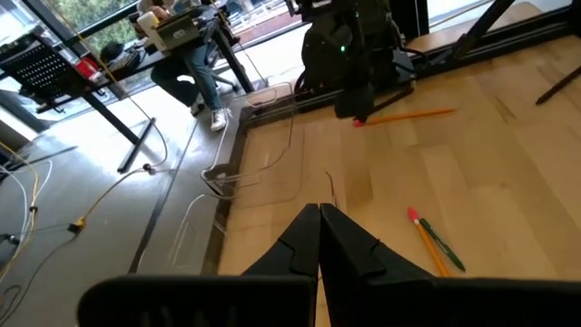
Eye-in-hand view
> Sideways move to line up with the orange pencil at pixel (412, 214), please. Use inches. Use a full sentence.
With respect to the gripper tips, the lateral displacement of the orange pencil at pixel (412, 214) is 6.7in to the right.
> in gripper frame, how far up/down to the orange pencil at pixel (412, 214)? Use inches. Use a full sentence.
The up/down offset of the orange pencil at pixel (412, 214) from the tool axis, in the gripper's own frame, is 6.5in down.
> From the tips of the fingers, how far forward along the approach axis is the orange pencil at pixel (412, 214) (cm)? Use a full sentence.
Depth-wise, along the approach, the orange pencil at pixel (412, 214) lies in front of the fingers by 29.7cm.
